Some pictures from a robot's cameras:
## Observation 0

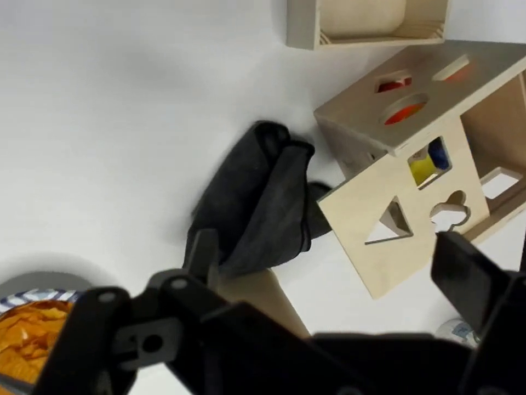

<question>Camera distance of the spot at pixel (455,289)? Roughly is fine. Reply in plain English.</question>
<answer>The spot at pixel (455,289) appears at a camera distance of 145 mm.</answer>
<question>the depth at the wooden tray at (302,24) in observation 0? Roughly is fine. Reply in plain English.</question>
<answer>The wooden tray at (302,24) in observation 0 is at a depth of 333 mm.</answer>
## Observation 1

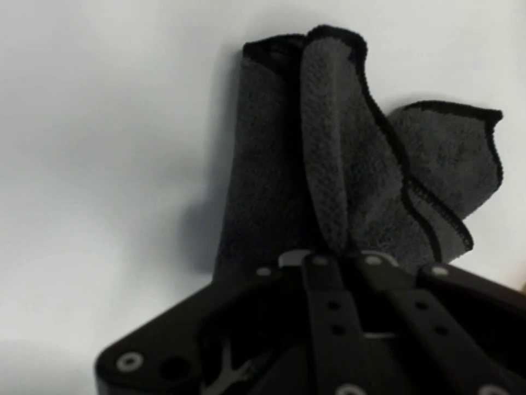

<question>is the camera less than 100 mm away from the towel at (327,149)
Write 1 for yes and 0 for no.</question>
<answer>0</answer>
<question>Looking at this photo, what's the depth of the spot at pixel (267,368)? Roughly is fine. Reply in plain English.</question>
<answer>Relative to the camera, the spot at pixel (267,368) sits at a depth of 88 mm.</answer>
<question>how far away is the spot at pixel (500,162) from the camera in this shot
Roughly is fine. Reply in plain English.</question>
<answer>Measured from the camera, the spot at pixel (500,162) is 211 mm away.</answer>
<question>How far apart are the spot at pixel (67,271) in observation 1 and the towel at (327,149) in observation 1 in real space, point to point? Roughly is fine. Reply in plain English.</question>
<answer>Taking depth into account, the spot at pixel (67,271) in observation 1 and the towel at (327,149) in observation 1 are 144 mm apart.</answer>
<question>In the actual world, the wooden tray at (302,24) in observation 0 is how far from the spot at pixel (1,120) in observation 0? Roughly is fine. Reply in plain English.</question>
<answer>Between the wooden tray at (302,24) in observation 0 and the spot at pixel (1,120) in observation 0, the distance is 265 mm.</answer>
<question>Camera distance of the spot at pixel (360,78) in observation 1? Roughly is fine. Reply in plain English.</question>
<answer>From the lens, the spot at pixel (360,78) in observation 1 is about 187 mm away.</answer>
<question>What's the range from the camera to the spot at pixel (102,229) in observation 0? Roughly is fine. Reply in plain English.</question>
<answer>The distance between the lens and the spot at pixel (102,229) in observation 0 is 398 mm.</answer>
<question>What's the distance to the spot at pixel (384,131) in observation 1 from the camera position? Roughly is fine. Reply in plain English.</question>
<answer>The spot at pixel (384,131) in observation 1 sits 181 mm from the camera.</answer>
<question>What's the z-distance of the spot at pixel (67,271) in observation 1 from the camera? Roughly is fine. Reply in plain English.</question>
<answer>The depth of the spot at pixel (67,271) in observation 1 is 201 mm.</answer>
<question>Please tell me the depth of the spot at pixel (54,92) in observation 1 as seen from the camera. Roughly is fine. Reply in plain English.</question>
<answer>In camera coordinates, the spot at pixel (54,92) in observation 1 has a depth of 195 mm.</answer>
